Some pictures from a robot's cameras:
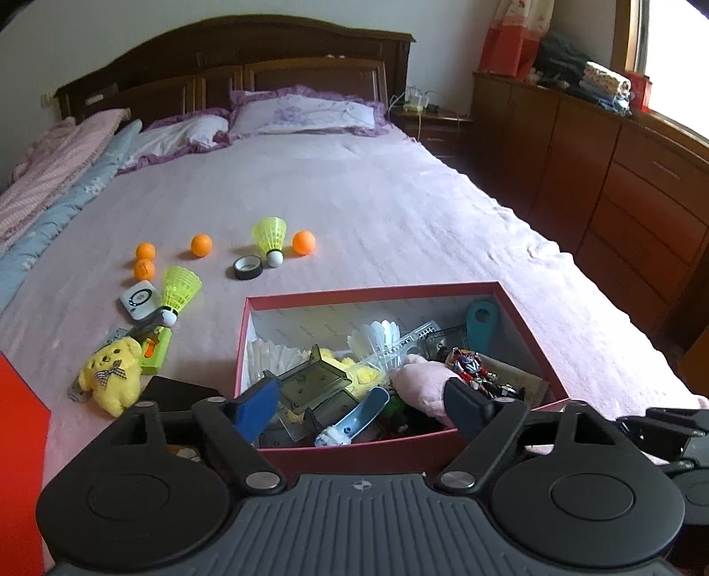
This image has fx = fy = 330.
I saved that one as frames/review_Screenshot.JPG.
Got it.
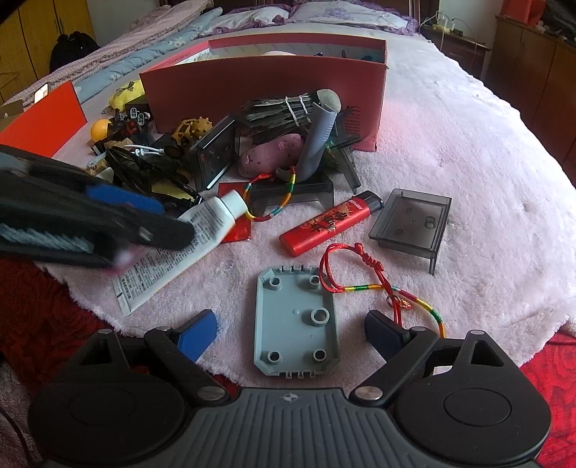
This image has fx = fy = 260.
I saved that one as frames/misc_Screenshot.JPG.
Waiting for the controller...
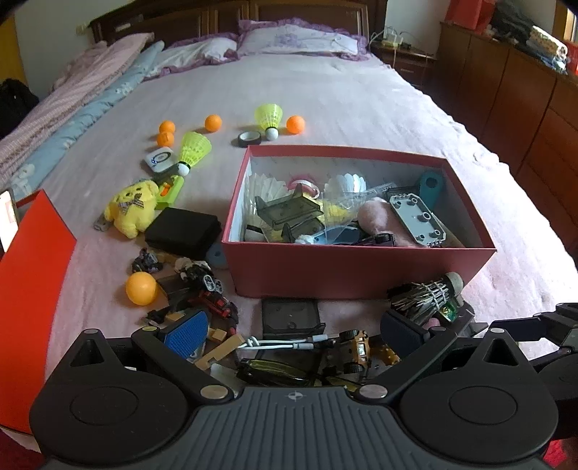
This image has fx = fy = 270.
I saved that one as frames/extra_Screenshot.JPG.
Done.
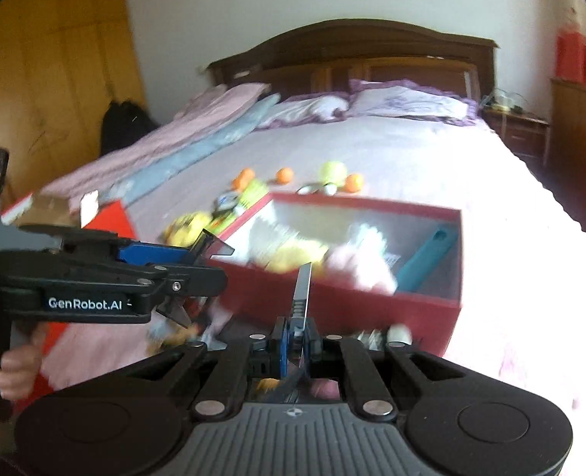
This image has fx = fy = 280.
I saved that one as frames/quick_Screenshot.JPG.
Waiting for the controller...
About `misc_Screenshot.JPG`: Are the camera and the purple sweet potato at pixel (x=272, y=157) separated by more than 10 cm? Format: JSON {"result": true}
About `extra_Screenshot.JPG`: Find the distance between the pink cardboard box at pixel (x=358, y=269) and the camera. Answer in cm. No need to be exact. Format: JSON {"result_cm": 25}
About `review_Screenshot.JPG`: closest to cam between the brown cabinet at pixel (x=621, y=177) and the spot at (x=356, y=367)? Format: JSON {"result": "spot at (x=356, y=367)"}
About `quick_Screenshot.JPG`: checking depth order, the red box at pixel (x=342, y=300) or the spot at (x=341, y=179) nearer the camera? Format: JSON {"result": "red box at pixel (x=342, y=300)"}
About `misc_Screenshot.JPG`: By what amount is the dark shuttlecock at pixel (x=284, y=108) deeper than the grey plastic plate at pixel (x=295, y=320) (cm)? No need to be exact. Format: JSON {"result_cm": 5}
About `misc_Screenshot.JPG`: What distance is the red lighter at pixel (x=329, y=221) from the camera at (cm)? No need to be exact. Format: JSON {"result_cm": 18}
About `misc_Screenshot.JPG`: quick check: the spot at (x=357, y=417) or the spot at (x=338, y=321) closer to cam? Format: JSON {"result": "spot at (x=357, y=417)"}
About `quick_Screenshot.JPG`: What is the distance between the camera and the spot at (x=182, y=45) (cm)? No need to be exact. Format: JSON {"result_cm": 195}
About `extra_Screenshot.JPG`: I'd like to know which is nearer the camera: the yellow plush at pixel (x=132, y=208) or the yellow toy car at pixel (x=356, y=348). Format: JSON {"result": "yellow toy car"}
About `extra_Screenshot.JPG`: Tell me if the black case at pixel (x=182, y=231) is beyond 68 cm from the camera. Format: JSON {"result": false}
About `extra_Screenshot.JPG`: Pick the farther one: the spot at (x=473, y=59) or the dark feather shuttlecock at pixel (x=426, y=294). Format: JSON {"result": "spot at (x=473, y=59)"}
